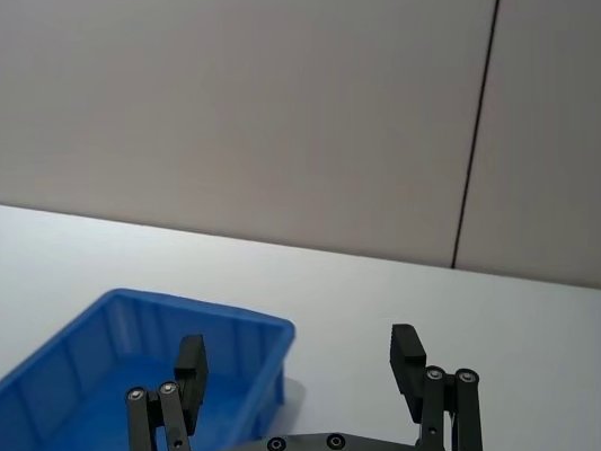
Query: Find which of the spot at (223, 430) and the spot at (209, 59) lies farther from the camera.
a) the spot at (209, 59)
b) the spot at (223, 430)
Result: a
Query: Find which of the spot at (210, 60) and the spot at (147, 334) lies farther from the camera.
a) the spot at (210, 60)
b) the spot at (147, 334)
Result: a
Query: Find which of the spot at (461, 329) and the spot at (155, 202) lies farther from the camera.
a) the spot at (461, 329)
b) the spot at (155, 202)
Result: b
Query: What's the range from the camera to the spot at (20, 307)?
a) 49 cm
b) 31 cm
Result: a
